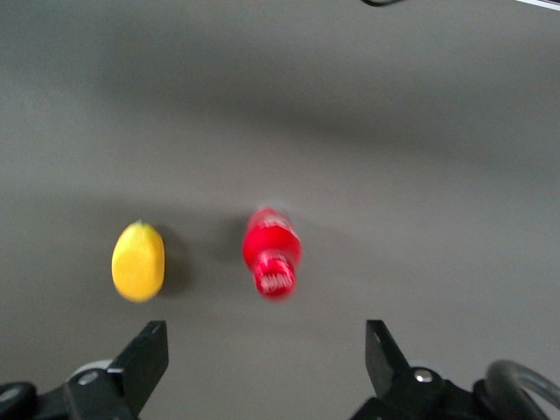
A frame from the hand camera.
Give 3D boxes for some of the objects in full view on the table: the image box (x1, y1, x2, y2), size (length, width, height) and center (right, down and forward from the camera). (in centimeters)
1. red bottle: [242, 207, 301, 299]; [4.7, 4.0, 18.0]; [-1.0, 2.7, 30.8] cm
2. yellow mango: [112, 220, 164, 303]; [8.0, 4.8, 4.3]; [-15.0, 5.3, 36.9] cm

